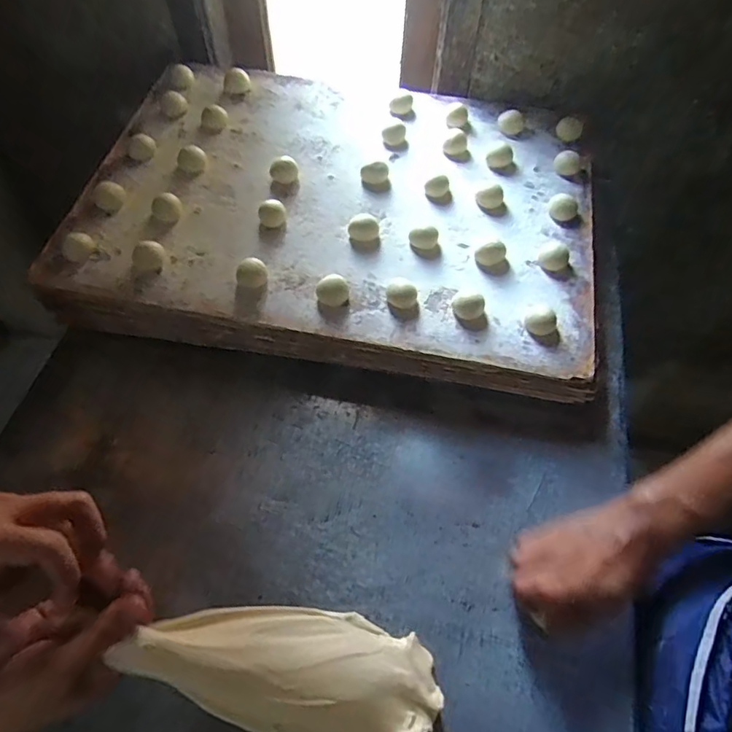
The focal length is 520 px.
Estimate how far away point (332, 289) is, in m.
0.52
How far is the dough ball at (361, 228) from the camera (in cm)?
58.2
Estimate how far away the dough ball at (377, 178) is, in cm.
62.3
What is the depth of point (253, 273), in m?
0.53
